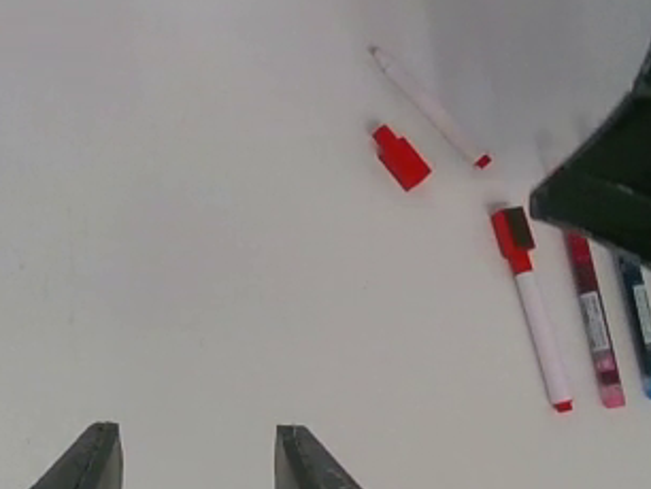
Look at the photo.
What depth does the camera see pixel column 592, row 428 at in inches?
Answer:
16.6 in
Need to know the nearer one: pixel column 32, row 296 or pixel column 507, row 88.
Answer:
pixel column 32, row 296
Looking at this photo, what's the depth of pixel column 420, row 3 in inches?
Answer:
18.5 in
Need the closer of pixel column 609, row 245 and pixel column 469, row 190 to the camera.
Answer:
pixel column 609, row 245
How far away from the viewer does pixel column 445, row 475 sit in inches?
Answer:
15.4 in
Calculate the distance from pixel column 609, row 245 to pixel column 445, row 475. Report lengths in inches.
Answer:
5.1 in
